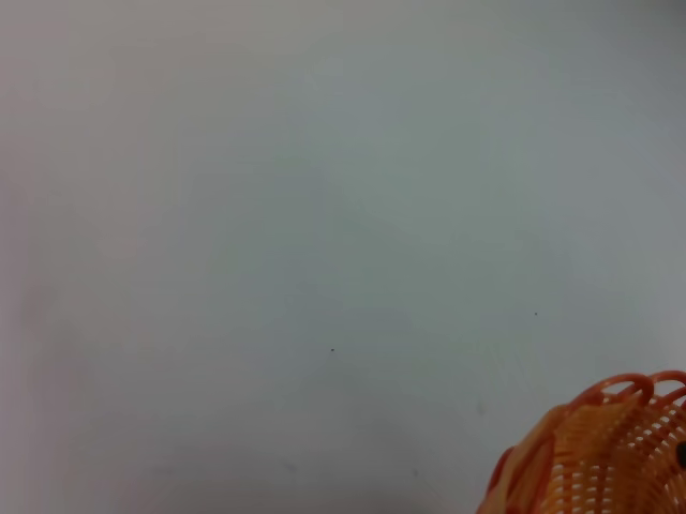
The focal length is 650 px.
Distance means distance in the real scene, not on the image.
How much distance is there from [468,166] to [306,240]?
111mm

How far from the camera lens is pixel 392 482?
1.022ft

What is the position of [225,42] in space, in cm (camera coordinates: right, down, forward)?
(-6.8, -12.9, 38.3)

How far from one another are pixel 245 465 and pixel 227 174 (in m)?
0.151

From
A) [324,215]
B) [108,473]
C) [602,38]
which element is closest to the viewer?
[108,473]

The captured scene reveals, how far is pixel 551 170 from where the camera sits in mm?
399

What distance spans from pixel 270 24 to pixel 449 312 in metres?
0.202

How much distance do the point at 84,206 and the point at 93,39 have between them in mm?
103

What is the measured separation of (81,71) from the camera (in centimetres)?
35.7

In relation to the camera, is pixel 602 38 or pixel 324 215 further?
pixel 602 38

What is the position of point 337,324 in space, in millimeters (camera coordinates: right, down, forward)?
(-3, 31, 334)

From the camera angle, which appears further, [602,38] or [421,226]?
[602,38]

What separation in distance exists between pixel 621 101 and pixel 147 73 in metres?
0.297

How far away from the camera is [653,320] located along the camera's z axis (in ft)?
1.230

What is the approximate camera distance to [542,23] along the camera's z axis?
17.49 inches

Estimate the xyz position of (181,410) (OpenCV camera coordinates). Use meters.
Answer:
(-0.074, 0.067, 0.303)

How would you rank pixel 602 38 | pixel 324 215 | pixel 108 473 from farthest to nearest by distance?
pixel 602 38, pixel 324 215, pixel 108 473

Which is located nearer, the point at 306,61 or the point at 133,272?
the point at 133,272

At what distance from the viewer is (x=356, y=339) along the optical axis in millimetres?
333

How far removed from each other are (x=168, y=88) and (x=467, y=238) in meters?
0.186

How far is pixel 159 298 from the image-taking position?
0.320 m

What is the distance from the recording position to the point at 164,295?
1.054 ft

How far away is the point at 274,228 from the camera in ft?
1.137
